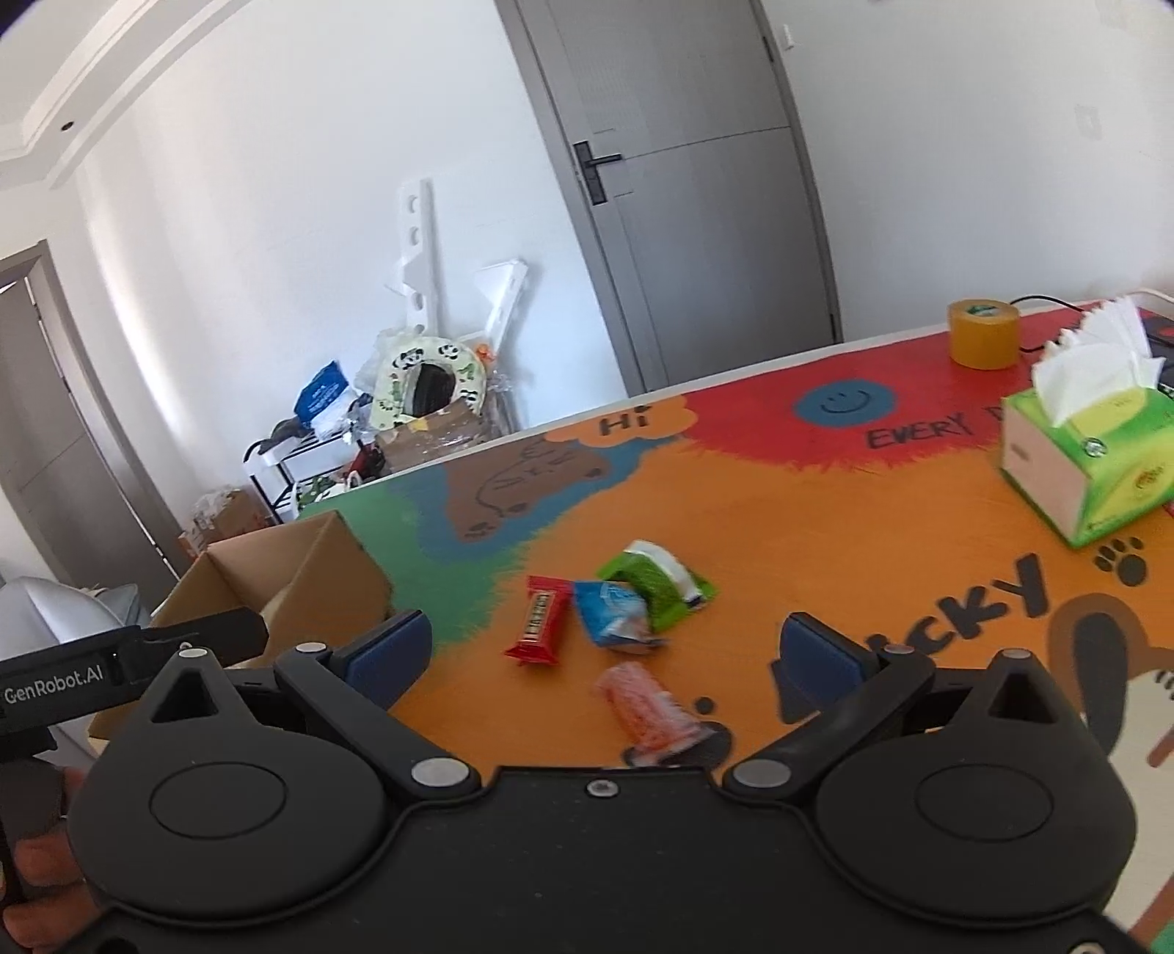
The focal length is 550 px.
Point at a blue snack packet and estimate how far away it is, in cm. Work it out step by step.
Position in the image: (613, 614)
Endpoints: (587, 630), (643, 601)
Apparent size = √((643 - 587)² + (630 - 601)²) = 63 px
Real size ≈ 3.5 cm
Distance = focal length · real size / apparent size = 550 · 3.5 / 63 = 30.6 cm
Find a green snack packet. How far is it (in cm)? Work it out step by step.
Position in the image: (670, 588)
Endpoints: (626, 550), (688, 615)
Apparent size = √((688 - 626)² + (615 - 550)²) = 90 px
Real size ≈ 5.4 cm
Distance = focal length · real size / apparent size = 550 · 5.4 / 90 = 33.0 cm
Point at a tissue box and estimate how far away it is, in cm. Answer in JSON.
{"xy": [1057, 472], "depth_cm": 23.4}
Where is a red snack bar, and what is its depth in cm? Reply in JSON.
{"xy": [548, 594], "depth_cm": 33.1}
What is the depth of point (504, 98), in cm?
147.2
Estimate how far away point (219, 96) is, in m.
1.321
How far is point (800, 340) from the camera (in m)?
1.922
